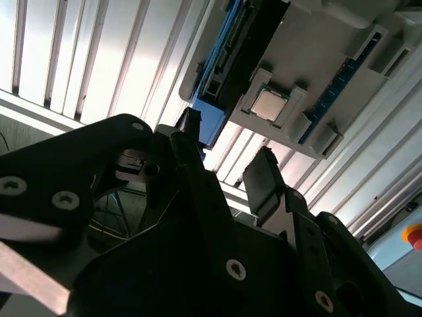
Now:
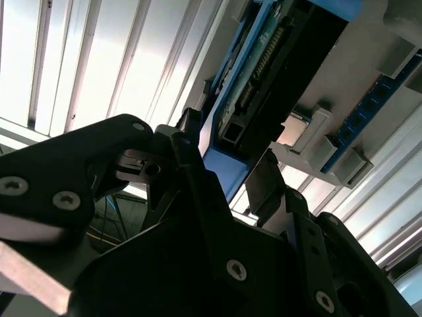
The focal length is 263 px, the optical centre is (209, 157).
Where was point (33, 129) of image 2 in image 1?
[48, 108]
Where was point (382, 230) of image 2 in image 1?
[357, 201]
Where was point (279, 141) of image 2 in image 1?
[262, 116]
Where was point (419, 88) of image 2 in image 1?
[378, 68]
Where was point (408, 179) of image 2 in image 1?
[377, 153]
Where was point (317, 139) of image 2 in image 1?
[295, 115]
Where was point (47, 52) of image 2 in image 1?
[62, 39]
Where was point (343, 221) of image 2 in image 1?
[323, 193]
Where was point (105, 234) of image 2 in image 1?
[107, 227]
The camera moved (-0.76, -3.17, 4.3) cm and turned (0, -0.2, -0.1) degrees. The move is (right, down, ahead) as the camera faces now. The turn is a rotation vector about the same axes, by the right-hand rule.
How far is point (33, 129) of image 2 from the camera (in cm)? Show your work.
In image 1: (48, 108)
Lens distortion: small
Without the rotation = (48, 108) rotated by (0, 0.2, 0.1) degrees = (49, 108)
Parallax in y = 108 - 129 = -21 px
Pixels from centre = 108 - 157 = -49 px
Depth = (focal length × move down - pixels from centre × move ahead) / parallax = (263 × (-3.17) - (-49) × 4.3) / (-21) = (-833.71 - (-210.7)) / (-21) = -623.01 / (-21) = 29.7 cm
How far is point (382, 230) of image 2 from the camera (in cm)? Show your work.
In image 1: (357, 201)
Lens distortion: small
Without the rotation = (357, 201) rotated by (0, 0.2, 0.1) degrees = (358, 201)
Parallax in y = 201 - 230 = -29 px
Pixels from centre = 201 - 157 = 44 px
Depth = (focal length × move down - pixels from centre × move ahead) / parallax = (263 × (-3.17) - 44 × 4.3) / (-29) = (-833.71 - 189.2) / (-29) = -1022.91 / (-29) = 35.3 cm
